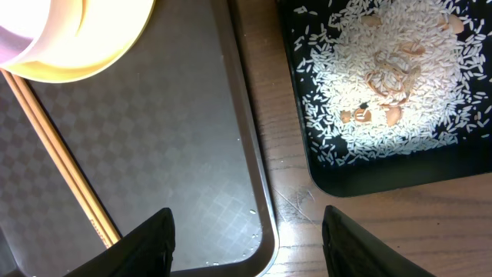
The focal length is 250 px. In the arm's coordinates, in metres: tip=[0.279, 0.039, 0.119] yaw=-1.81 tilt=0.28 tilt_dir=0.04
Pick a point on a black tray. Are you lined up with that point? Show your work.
Black tray: pixel (462, 160)
Spot straight below the gripper: (255, 154)
Gap right in the picture ≈ 0.158 m
Gap up in the picture ≈ 0.005 m, after correcting for the viewing angle (in raw pixels, the point is below the landing spot)
Picture right, in the arm's axes = (cos(yaw), sin(yaw)) = (cos(-1.81), sin(-1.81)) = (-0.237, -0.972)
Picture up, in the arm's axes = (-sin(yaw), cos(yaw)) = (0.972, -0.237)
Move = gap right · picture right + gap up · picture up = 0.158 · (-0.237, -0.972) + 0.005 · (0.972, -0.237) = (-0.033, -0.155) m
New position = tip + move = (0.279, 0.039) + (-0.033, -0.155) = (0.246, -0.116) m
Length of the move = √((-0.033)² + (-0.155)²) = 0.158 m
Lined up (within 0.02 m)? 0.158 ≥ 0.02, so no
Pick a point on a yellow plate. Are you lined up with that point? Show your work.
Yellow plate: pixel (115, 18)
Spot straight below the gripper: (255, 154)
Gap right in the picture ≈ -0.119 m
Gap up in the picture ≈ 0.114 m
Picture right, in the arm's axes = (cos(yaw), sin(yaw)) = (cos(-1.81), sin(-1.81)) = (-0.237, -0.972)
Picture up, in the arm's axes = (-sin(yaw), cos(yaw)) = (0.972, -0.237)
Move = gap right · picture right + gap up · picture up = -0.119 · (-0.237, -0.972) + 0.114 · (0.972, -0.237) = (0.139, 0.089) m
New position = tip + move = (0.279, 0.039) + (0.139, 0.089) = (0.418, 0.128) m
Length of the move = √(0.139² + 0.089²) = 0.165 m
Lined up (within 0.02 m)? 0.165 ≥ 0.02, so no
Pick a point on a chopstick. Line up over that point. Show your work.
Chopstick: pixel (51, 141)
Spot straight below the gripper: (255, 154)
Gap right in the picture ≈ -0.195 m
Gap up in the picture ≈ 0.006 m
Picture right, in the arm's axes = (cos(yaw), sin(yaw)) = (cos(-1.81), sin(-1.81)) = (-0.237, -0.972)
Picture up, in the arm's axes = (-sin(yaw), cos(yaw)) = (0.972, -0.237)
Move = gap right · picture right + gap up · picture up = -0.195 · (-0.237, -0.972) + 0.006 · (0.972, -0.237) = (0.052, 0.188) m
New position = tip + move = (0.279, 0.039) + (0.052, 0.188) = (0.331, 0.227) m
Length of the move = √(0.052² + 0.188²) = 0.195 m
Lined up before moving (within 0.02 m)? 0.195 ≥ 0.02, so no
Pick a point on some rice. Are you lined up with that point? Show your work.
Rice: pixel (451, 61)
Spot straight below the gripper: (255, 154)
Gap right in the picture ≈ 0.150 m
Gap up in the picture ≈ 0.079 m
Picture right, in the arm's axes = (cos(yaw), sin(yaw)) = (cos(-1.81), sin(-1.81)) = (-0.237, -0.972)
Picture up, in the arm's axes = (-sin(yaw), cos(yaw)) = (0.972, -0.237)
Move = gap right · picture right + gap up · picture up = 0.150 · (-0.237, -0.972) + 0.079 · (0.972, -0.237) = (0.041, -0.165) m
New position = tip + move = (0.279, 0.039) + (0.041, -0.165) = (0.320, -0.126) m
Length of the move = √(0.041² + (-0.165)²) = 0.170 m
Lined up (within 0.02 m)? 0.170 ≥ 0.02, so no
